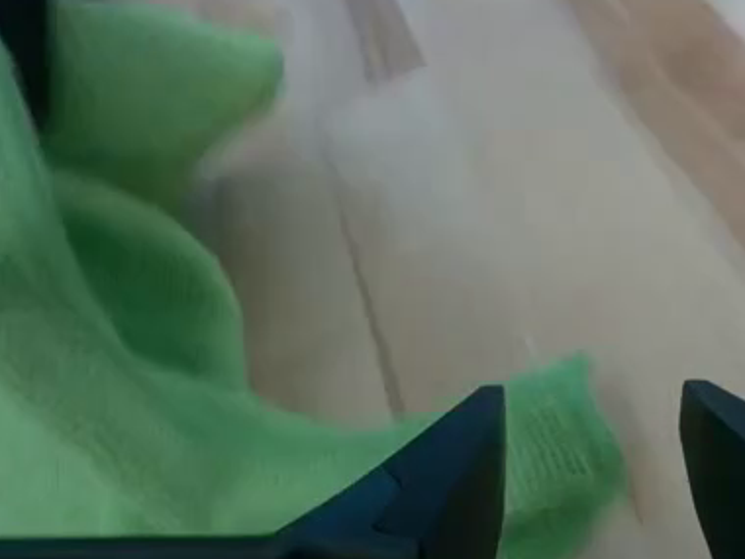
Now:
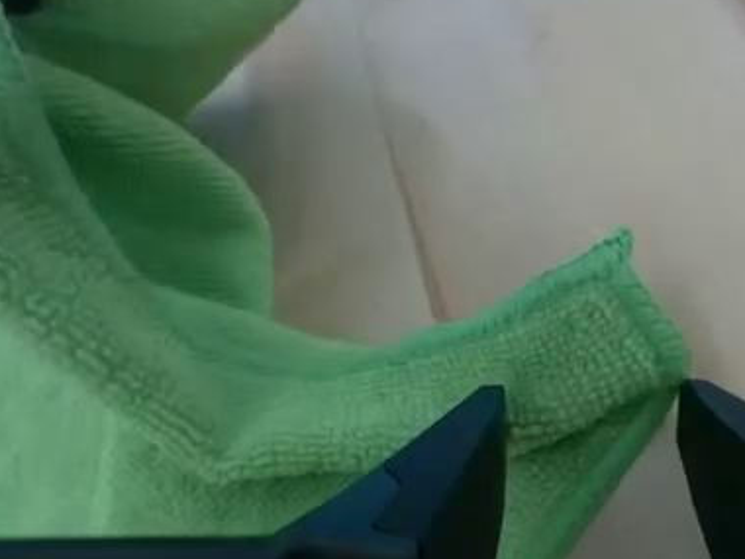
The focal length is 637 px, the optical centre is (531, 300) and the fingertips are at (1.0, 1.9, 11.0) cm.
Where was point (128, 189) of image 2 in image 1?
[120, 283]
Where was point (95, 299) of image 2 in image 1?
[95, 385]
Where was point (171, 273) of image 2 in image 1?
[159, 356]
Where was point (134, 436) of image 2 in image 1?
[126, 508]
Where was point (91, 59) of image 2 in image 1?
[92, 164]
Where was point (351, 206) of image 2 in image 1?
[315, 292]
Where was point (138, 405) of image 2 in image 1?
[132, 487]
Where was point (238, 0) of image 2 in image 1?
[218, 110]
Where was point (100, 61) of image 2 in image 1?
[100, 164]
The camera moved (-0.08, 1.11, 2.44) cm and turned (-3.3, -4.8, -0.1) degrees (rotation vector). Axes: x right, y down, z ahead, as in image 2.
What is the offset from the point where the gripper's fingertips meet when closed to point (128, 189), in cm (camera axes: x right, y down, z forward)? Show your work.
Same point in image 1: (120, 283)
Lens distortion: small
Without the rotation = (120, 283) rotated by (3.3, 4.8, 0.1) degrees = (191, 247)
Disparity in x = 191 − 128 = 63 px
Pixels from centre = 191 − 531 = -340 px
Depth = (focal length × move right − pixels from centre × move ahead) ÷ disparity = (637 × (-0.08) − (-340) × 2.44) ÷ 63 = (-50.96 − (-829.6)) ÷ 63 = 778.64 ÷ 63 = 12.4 cm
Right of the camera = (x − centre x) × depth ÷ focal length = (128 − 531) × 12.4 ÷ 637 = -7.8 cm
Down from the camera = (y − centre y) × depth ÷ focal length = (189 − 300) × 12.4 ÷ 637 = -2.2 cm
Offset = (right, down, depth) − fingertips = (-7.8, -2.2, 12.4) − (1.0, 1.9, 11.0) = (-8.8, -4.1, 1.4) cm
Between the fingers? no
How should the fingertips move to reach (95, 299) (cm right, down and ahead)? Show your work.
Same point in image 1: (95, 385)
Lens distortion: small
Without the rotation = (95, 385) rotated by (3.3, 4.8, 0.1) degrees = (171, 344)
Disparity in x = 171 − 95 = 76 px
Pixels from centre = 171 − 531 = -360 px
Depth = (focal length × move right − pixels from centre × move ahead) ÷ disparity = (637 × (-0.08) − (-360) × 2.44) ÷ 76 = (-50.96 − (-878.4)) ÷ 76 = 827.44 ÷ 76 = 10.9 cm
Right of the camera = (x − centre x) × depth ÷ focal length = (95 − 531) × 10.9 ÷ 637 = -7.5 cm
Down from the camera = (y − centre y) × depth ÷ focal length = (299 − 300) × 10.9 ÷ 637 = 0.0 cm
Offset = (right, down, depth) − fingertips = (-7.5, 0.0, 10.9) − (1.0, 1.9, 11.0) = (-8.5, -1.9, -0.1) cm
Between the fingers? no
